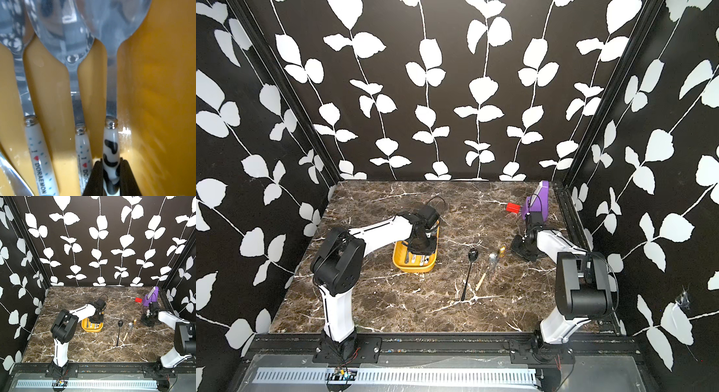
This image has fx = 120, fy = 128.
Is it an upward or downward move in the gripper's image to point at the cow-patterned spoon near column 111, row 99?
up
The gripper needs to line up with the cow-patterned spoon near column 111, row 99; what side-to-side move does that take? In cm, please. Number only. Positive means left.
-0.2
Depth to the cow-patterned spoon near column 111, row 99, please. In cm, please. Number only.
7.6
